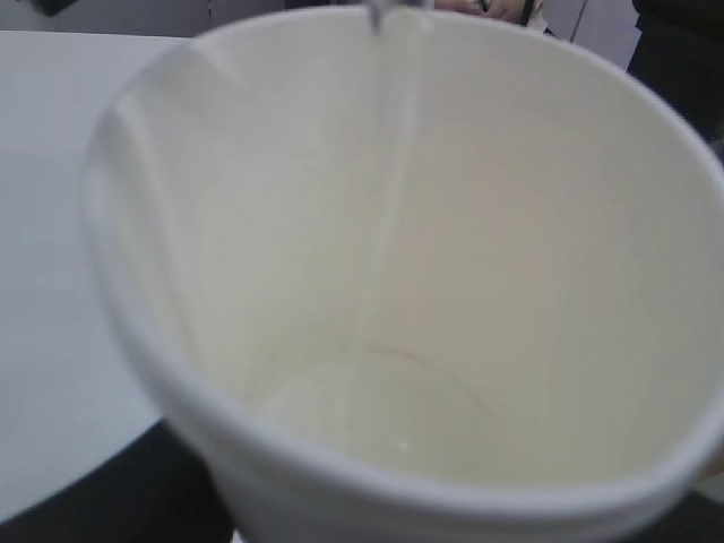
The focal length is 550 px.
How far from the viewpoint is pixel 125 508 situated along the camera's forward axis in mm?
68

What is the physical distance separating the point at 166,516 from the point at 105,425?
0.694 ft

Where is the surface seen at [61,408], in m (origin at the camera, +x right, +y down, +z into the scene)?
(-0.137, 0.071, 0.256)

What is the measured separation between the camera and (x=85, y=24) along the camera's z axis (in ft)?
3.711

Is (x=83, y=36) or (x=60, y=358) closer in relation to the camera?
(x=60, y=358)

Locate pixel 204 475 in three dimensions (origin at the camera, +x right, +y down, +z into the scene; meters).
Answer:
(-0.022, 0.031, 0.078)

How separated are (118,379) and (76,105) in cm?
29.3

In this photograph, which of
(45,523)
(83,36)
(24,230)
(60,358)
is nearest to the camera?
(45,523)

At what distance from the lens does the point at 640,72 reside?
15.52 inches

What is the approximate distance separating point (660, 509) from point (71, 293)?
0.313 metres

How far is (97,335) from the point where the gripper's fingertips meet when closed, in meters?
0.220

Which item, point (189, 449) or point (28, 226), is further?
point (28, 226)

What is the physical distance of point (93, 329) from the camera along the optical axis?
0.960 ft

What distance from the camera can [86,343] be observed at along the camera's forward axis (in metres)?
0.285

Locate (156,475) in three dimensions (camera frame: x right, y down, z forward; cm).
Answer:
(-2.8, 3.0, 7.6)

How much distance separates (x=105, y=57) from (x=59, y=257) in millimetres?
291

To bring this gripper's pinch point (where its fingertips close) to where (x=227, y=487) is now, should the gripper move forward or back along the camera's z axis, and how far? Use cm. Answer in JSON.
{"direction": "back", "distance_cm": 3.0}

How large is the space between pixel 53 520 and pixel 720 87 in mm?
431

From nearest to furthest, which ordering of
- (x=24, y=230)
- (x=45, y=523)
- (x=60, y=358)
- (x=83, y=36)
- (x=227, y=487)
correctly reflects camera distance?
(x=45, y=523) → (x=227, y=487) → (x=60, y=358) → (x=24, y=230) → (x=83, y=36)

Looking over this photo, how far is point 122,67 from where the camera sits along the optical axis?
0.526m

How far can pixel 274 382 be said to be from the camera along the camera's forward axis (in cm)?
14.2

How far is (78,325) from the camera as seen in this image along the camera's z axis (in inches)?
11.57

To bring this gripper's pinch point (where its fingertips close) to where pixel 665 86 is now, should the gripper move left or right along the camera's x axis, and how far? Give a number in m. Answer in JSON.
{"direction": "right", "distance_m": 0.205}

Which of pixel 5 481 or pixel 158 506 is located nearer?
pixel 158 506

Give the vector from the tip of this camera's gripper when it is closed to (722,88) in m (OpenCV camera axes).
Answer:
(0.235, -0.140, 0.249)

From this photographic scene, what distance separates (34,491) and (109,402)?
4.6 centimetres

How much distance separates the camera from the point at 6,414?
25.1 centimetres
